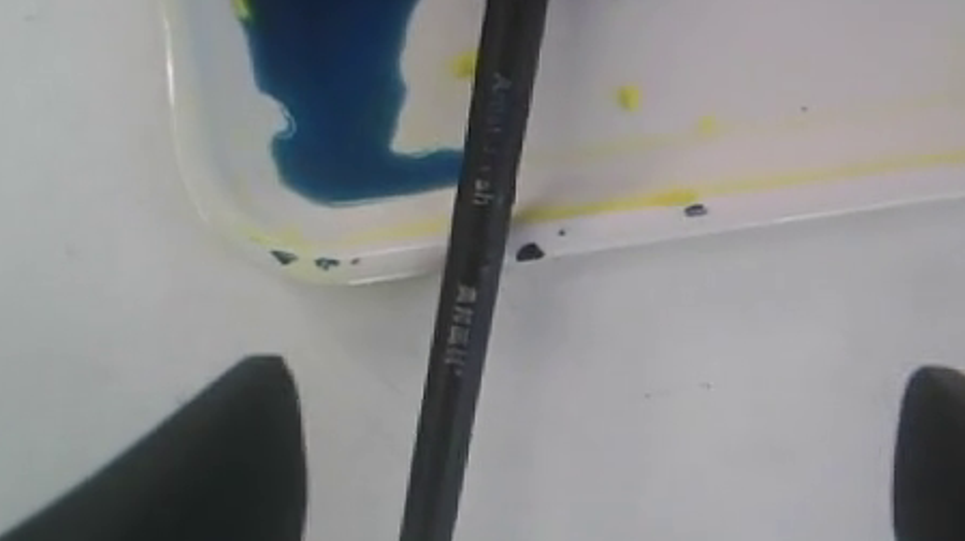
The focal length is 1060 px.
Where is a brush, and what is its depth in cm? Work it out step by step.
Location: (463, 284)
Endpoints: (446, 257), (502, 266)
Size in the image = sqrt((502 - 446)^2 + (266 - 257)^2) = 57 px
Actual size ≈ 1.2 cm
Depth = focal length * actual size / size in the image = 1060 * 1.2 / 57 = 22.3 cm
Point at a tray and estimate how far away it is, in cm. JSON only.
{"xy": [774, 166], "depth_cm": 22.8}
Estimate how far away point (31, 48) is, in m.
0.230
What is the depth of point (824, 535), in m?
0.223
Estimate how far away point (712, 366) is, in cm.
22.5
